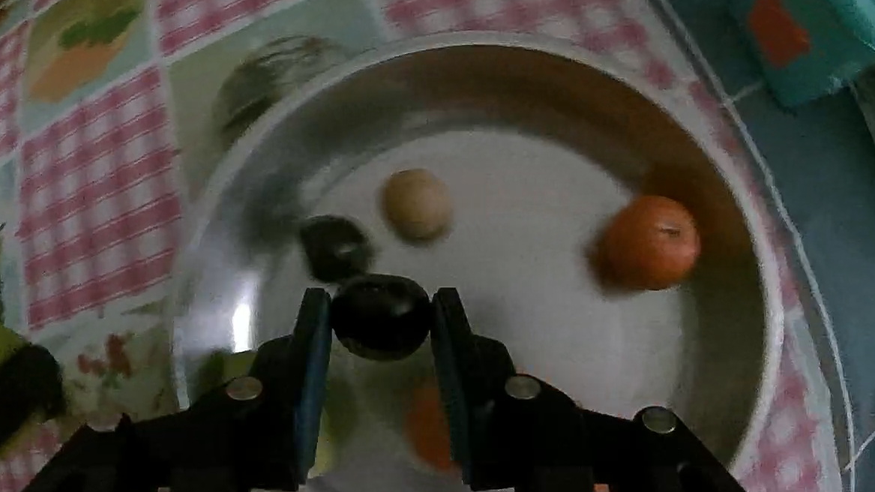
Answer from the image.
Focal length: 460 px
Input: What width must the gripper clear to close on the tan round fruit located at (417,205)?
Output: roughly 2.6 centimeters
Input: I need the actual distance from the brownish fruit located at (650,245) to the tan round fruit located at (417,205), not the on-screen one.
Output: roughly 8.7 centimeters
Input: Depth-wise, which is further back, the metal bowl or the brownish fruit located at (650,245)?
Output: the metal bowl
